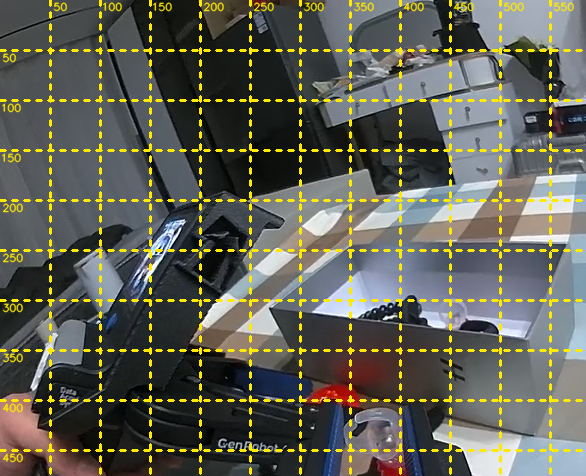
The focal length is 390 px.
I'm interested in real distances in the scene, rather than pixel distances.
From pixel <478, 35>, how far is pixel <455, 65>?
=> Pixel <478, 35> and pixel <455, 65> sit about 22.5 cm from each other.
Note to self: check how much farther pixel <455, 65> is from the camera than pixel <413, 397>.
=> How much farther pixel <455, 65> is than pixel <413, 397> from the camera: 129.0 cm.
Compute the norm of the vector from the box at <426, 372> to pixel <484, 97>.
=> Going straight from the box at <426, 372> to pixel <484, 97> covers 166.3 cm.
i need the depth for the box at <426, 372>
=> From the viewpoint of this photo, the box at <426, 372> is 18.2 cm away.
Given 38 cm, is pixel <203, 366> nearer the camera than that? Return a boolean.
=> true
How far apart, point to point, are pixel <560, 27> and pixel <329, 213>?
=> A string stretched from pixel <560, 27> to pixel <329, 213> would measure 180.5 cm.
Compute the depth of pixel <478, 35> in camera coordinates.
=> From the look of it, pixel <478, 35> is 146.5 cm from the camera.
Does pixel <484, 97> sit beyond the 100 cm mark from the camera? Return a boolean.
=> true
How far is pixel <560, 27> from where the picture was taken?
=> Pixel <560, 27> lies at roughly 141.8 cm from the camera.
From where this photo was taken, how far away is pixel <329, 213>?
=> Pixel <329, 213> sits 67.7 cm from the camera.
